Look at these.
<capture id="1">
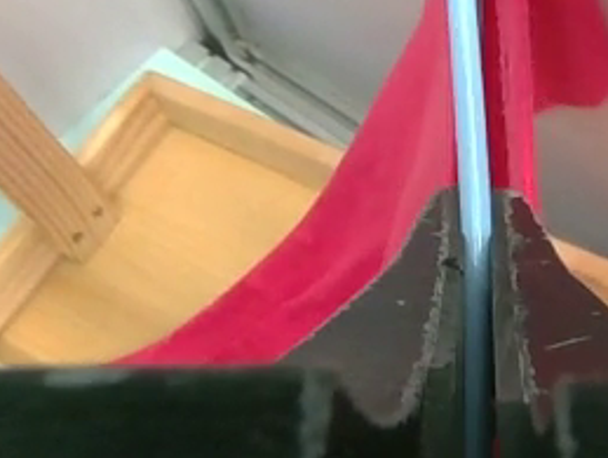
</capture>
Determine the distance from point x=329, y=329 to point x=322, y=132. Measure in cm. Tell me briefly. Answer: About 66.3 centimetres.
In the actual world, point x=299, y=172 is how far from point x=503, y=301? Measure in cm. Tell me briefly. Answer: 57.4 centimetres
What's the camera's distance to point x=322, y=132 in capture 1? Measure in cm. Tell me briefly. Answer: 75.0 centimetres or so.
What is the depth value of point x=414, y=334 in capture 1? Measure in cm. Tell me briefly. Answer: 9.0 centimetres, roughly.
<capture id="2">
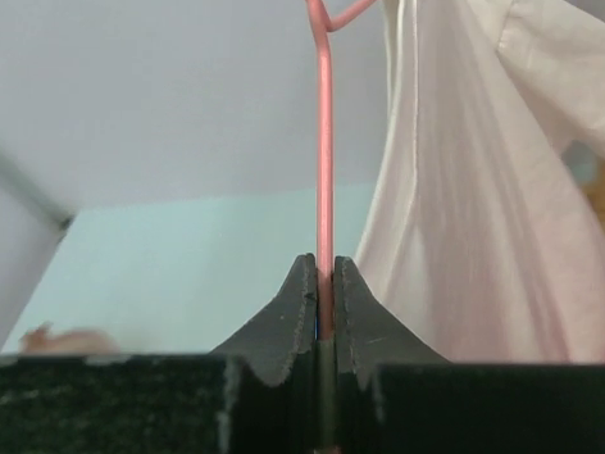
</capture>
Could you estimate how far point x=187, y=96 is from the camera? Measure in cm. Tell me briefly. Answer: About 74.0 centimetres.
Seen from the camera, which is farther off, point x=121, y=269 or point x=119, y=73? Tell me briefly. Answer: Looks like point x=121, y=269.
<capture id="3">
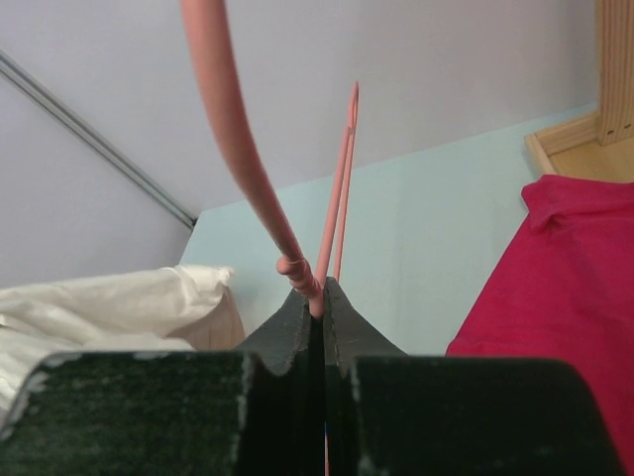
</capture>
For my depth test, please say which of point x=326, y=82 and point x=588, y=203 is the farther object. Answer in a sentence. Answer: The farther one is point x=326, y=82.
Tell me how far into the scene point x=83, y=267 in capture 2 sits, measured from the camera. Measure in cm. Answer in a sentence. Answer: I'd say 93.8 centimetres.
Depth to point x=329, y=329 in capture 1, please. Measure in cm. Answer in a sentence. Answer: It's about 9.3 centimetres away.
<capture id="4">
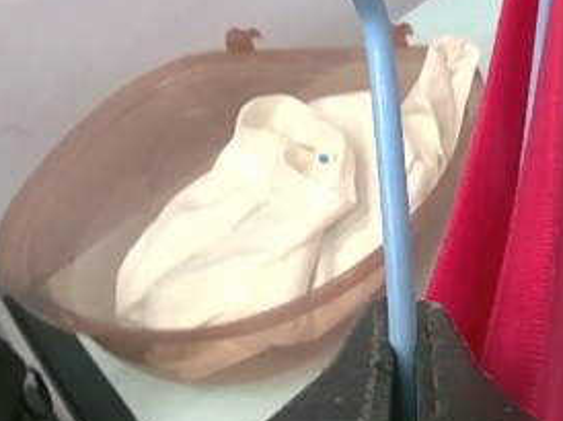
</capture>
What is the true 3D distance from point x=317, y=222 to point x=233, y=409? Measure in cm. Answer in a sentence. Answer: The distance is about 15.9 centimetres.
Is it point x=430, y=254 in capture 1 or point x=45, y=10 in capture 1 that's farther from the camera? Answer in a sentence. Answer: Point x=45, y=10 in capture 1 is the farther one.
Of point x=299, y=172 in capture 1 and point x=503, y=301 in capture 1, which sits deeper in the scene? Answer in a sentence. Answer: The farther one is point x=299, y=172 in capture 1.
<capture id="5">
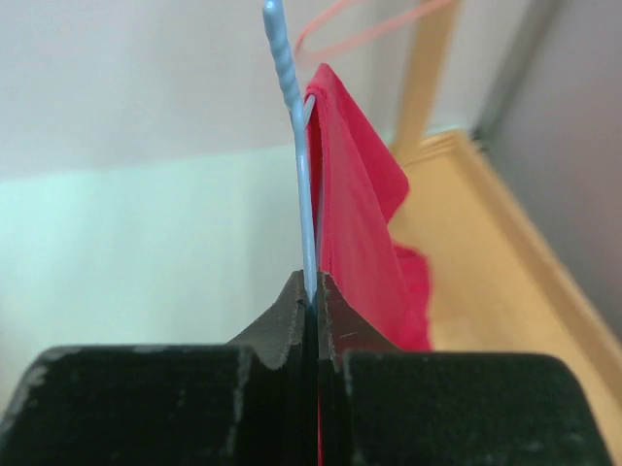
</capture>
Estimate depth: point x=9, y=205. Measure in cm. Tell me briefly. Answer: Somewhere near 66.6 centimetres.
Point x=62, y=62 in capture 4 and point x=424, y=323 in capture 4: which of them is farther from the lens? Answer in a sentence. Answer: Point x=62, y=62 in capture 4 is more distant.
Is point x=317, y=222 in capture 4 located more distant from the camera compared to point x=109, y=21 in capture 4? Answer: No.
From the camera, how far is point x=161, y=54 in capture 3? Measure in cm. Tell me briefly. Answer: Maybe 70.8 centimetres.
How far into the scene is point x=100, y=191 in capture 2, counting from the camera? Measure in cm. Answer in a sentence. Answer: It's roughly 98.1 centimetres from the lens.
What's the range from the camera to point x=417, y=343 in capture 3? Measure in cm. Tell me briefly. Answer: About 56.2 centimetres.
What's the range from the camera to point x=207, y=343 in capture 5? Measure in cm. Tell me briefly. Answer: 53.1 centimetres.
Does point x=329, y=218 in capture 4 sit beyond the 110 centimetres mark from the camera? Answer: No.
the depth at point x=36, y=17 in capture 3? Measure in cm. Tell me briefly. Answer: Looks like 69.0 centimetres.
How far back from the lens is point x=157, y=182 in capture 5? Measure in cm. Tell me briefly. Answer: Close to 68.0 centimetres.
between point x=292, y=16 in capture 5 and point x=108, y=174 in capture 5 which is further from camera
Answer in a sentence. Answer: It's point x=108, y=174 in capture 5.
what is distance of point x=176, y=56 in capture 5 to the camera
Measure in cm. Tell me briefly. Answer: 53.7 centimetres or so.
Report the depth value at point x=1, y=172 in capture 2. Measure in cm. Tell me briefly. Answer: Roughly 95.6 centimetres from the viewpoint.
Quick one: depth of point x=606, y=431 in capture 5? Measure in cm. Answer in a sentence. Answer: I'd say 45.2 centimetres.
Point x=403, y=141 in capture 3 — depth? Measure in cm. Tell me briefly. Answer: 78.1 centimetres from the camera.
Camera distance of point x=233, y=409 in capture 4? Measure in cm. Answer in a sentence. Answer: I'd estimate 63.6 centimetres.
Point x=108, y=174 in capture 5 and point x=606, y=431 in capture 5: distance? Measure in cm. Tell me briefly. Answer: Best guess: 84.6 centimetres.
